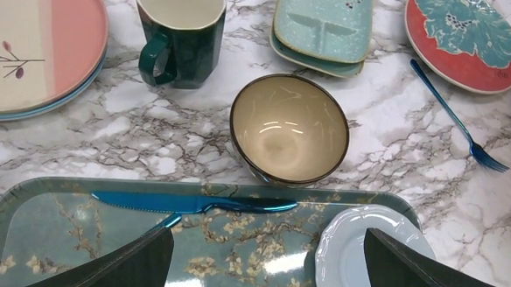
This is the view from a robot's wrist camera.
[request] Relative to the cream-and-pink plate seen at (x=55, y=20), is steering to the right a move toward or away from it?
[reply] Away from.
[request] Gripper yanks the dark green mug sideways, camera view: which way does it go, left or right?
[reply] Right.
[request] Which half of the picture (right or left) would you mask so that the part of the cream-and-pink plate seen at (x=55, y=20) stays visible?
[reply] Right.
